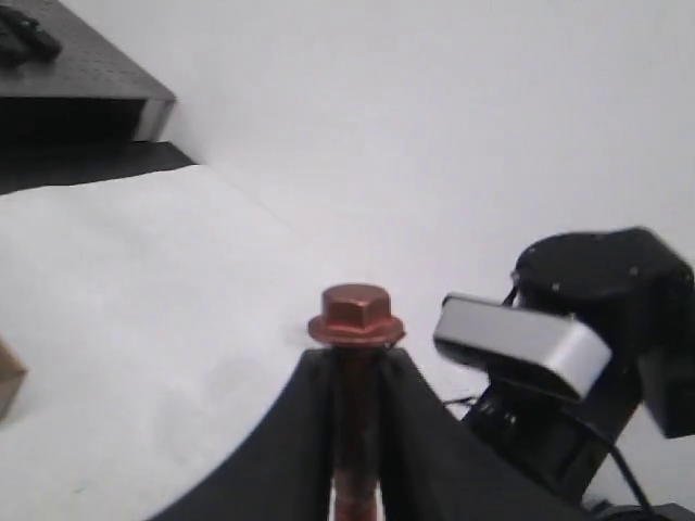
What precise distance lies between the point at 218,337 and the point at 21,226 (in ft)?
0.70

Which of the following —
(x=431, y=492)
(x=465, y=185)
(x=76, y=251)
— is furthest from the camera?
(x=465, y=185)

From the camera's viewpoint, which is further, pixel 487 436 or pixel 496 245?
pixel 496 245

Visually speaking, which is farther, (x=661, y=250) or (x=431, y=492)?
(x=661, y=250)

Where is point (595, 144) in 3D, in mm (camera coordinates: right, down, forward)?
(265, -99, 579)

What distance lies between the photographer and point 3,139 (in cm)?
59.1

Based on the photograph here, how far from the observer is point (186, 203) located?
690mm

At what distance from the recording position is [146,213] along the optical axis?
0.63m

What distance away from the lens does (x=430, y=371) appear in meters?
0.69

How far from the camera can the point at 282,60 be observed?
2.289ft

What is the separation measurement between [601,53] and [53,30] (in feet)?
2.28

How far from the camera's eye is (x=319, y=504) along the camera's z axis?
0.08 metres

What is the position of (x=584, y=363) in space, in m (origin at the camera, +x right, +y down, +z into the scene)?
(0.100, 0.053, 0.229)

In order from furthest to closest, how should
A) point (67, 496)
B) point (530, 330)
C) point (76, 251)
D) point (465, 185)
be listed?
1. point (465, 185)
2. point (76, 251)
3. point (67, 496)
4. point (530, 330)

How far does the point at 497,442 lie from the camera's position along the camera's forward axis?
268mm

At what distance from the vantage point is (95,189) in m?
0.62

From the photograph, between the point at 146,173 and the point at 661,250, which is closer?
the point at 661,250

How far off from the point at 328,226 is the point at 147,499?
42.1 cm

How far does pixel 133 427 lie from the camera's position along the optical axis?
41.5cm

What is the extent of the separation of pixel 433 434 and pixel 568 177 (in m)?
0.57

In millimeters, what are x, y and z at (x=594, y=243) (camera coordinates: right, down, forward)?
(132, 3, 290)

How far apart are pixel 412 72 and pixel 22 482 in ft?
1.76

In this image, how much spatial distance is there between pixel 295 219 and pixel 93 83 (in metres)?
0.31
